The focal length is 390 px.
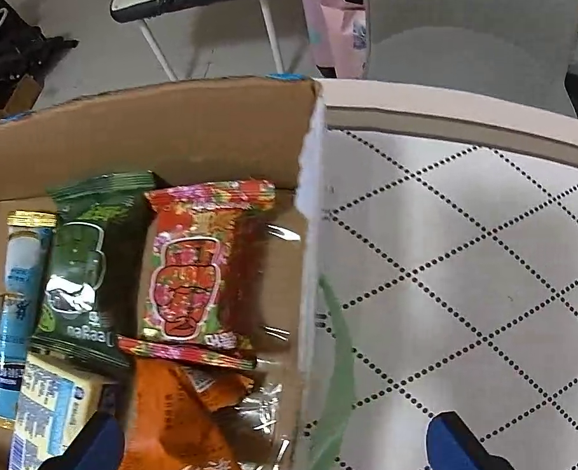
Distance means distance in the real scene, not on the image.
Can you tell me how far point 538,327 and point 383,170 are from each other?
145mm

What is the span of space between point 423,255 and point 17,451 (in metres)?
0.301

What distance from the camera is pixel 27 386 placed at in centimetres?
19.9

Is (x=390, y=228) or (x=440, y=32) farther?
(x=440, y=32)

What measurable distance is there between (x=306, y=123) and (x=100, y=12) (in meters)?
1.951

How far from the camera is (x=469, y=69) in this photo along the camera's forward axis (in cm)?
60.4

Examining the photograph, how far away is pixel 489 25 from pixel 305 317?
2.393ft

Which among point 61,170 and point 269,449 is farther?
point 61,170

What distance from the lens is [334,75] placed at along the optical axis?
1063mm

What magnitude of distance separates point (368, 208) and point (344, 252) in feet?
0.110

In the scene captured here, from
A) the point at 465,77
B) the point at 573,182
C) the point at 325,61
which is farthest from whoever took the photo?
the point at 325,61

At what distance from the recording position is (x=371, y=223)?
244 mm

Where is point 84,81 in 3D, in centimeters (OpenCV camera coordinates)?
(-82.7, -67.4, 137.6)

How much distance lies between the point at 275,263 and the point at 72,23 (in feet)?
6.714

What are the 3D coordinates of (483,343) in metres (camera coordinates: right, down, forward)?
(0.121, 0.062, 0.211)

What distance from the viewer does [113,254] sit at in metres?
0.233

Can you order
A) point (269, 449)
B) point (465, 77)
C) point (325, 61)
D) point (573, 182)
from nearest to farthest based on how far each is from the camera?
point (269, 449), point (573, 182), point (465, 77), point (325, 61)

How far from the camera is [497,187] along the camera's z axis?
239mm

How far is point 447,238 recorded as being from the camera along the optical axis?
23.4 cm

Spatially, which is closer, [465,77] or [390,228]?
[390,228]

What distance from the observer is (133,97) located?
171 mm

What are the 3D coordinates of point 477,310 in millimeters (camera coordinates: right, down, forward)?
(117, 42, 218)

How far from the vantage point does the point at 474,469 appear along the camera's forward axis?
2.93 inches
